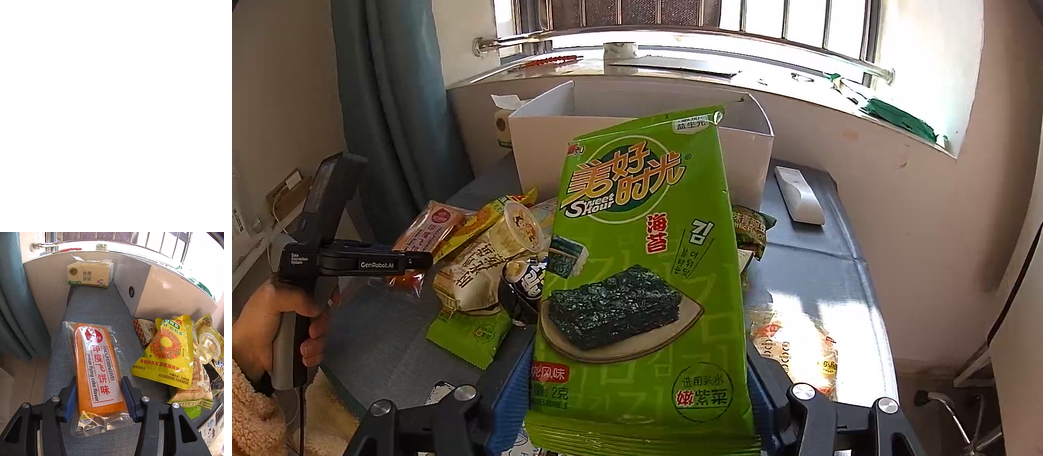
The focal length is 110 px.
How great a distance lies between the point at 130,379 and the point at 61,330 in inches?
5.45

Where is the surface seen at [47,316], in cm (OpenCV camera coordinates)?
(-35.7, -16.1, 50.2)

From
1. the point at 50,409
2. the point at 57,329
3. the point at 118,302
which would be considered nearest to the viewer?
the point at 50,409

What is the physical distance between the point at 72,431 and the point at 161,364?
130 millimetres

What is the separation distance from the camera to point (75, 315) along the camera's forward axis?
0.652 ft

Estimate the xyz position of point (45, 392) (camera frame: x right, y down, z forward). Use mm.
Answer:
(-86, 63, 107)

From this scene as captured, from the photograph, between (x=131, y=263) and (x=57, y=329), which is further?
(x=57, y=329)

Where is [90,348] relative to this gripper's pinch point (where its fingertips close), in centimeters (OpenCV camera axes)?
(-1.4, -3.8, 0.5)

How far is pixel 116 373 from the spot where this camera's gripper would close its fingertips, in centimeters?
2.2

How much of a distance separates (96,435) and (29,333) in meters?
0.53

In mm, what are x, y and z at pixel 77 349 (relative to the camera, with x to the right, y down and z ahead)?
(-42, 6, 126)

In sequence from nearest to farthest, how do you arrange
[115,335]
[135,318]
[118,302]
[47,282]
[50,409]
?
[50,409] < [115,335] < [135,318] < [118,302] < [47,282]

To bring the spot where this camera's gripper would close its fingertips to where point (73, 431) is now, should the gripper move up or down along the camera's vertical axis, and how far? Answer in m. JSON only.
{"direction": "down", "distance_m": 0.054}

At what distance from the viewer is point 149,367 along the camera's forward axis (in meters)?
0.12

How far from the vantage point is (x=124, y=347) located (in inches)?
6.59

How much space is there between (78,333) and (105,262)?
0.27 metres

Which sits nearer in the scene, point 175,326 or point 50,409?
point 50,409

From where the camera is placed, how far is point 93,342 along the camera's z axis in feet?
0.46

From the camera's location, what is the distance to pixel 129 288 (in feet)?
0.69

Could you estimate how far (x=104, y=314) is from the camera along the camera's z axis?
0.698ft

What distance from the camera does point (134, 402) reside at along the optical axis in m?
0.07

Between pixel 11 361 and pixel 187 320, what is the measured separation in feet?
3.79

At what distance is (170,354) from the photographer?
0.380 feet

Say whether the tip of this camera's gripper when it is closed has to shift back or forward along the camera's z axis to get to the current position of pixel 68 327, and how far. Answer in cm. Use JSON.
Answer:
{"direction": "forward", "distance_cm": 3.6}

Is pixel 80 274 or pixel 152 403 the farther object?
pixel 80 274

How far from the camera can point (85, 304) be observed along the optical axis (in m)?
0.23

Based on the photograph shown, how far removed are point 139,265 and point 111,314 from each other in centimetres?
12.1
